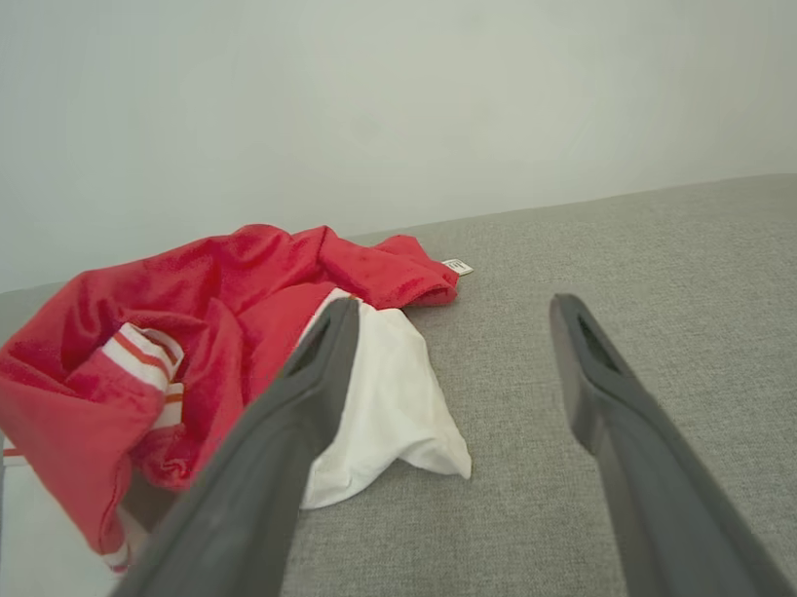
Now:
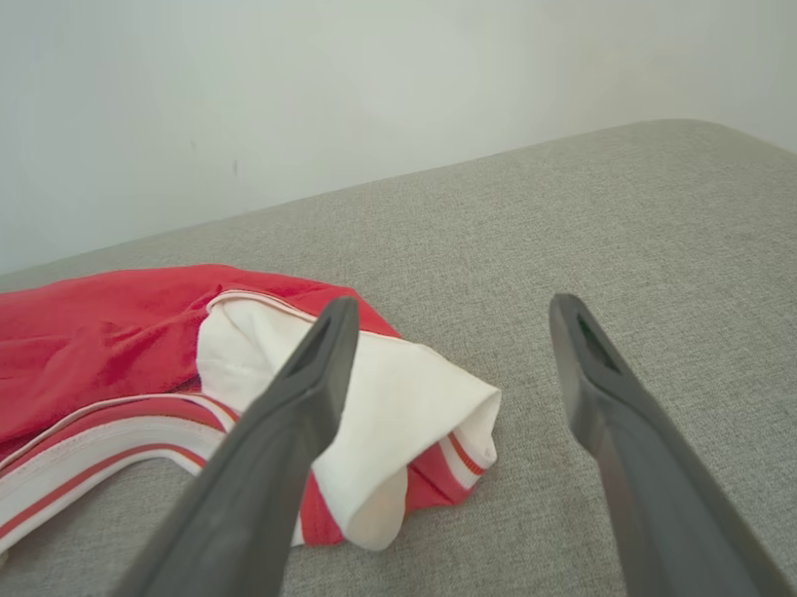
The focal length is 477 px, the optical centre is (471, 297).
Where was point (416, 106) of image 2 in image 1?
[543, 143]
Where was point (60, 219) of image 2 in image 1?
[217, 221]
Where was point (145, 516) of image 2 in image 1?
[337, 497]
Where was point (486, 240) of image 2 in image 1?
[629, 281]
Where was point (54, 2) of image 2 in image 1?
[241, 35]
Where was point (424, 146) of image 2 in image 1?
[545, 181]
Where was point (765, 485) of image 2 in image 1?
out of view
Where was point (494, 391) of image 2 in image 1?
hidden
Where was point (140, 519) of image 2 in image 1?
[333, 499]
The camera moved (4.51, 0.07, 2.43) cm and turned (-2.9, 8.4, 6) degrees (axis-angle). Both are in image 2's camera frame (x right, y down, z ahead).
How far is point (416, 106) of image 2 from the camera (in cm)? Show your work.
In image 1: (543, 143)
Lens distortion: small
Without the rotation = (543, 143) rotated by (2.9, -8.4, -6) degrees = (455, 114)
Shift in x = 455 - 416 = 39 px
Pixels from centre = 455 - 471 = -16 px
Depth = (focal length * move right - pixels from centre * move ahead) / shift = (477 * 4.51 - (-16) * 2.43) / 39 = (2151.27 - (-38.88)) / 39 = 2190.15 / 39 = 56.2 cm
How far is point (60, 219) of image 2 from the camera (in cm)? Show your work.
In image 1: (217, 221)
Lens distortion: too large to triangulate
Depth by eye ≈ 55.4 cm
